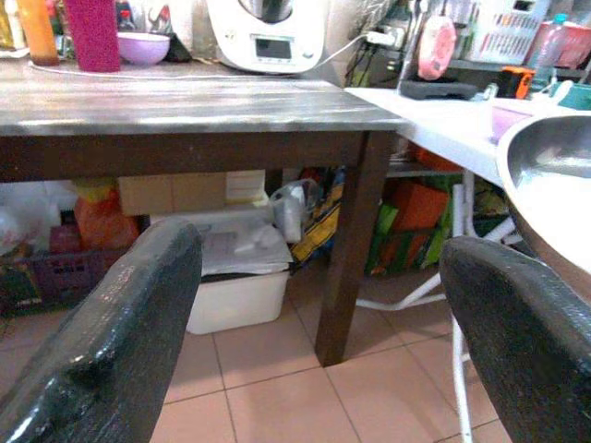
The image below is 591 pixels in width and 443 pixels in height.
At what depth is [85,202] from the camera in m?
1.07

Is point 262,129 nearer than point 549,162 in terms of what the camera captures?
No

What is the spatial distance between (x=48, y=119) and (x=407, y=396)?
1000 mm

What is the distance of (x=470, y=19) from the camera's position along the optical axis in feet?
3.44

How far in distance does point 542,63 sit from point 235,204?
1.01 meters

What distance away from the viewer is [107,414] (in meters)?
0.06

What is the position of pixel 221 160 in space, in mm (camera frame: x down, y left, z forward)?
(-99, 130, 620)

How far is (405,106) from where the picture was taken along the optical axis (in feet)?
2.73

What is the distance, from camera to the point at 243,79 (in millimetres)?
872

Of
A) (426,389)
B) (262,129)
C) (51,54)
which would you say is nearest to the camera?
(262,129)

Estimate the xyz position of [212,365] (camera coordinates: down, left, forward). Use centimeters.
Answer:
(39.3, 23.7, 101.5)

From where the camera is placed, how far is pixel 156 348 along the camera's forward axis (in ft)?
0.23

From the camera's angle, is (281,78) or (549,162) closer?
(549,162)

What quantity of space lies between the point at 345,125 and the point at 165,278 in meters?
0.60

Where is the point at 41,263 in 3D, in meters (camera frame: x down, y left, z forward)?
(0.122, 0.727, 1.045)

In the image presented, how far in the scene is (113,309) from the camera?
0.06 m

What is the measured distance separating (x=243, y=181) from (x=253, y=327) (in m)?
0.45

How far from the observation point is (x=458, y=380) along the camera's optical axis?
2.998ft

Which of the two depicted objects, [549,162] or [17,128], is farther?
[17,128]

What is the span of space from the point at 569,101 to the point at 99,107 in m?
0.77

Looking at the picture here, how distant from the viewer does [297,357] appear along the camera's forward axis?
41.87 inches

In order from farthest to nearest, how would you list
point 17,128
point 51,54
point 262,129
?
point 51,54, point 262,129, point 17,128

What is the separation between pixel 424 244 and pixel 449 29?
68.6 cm
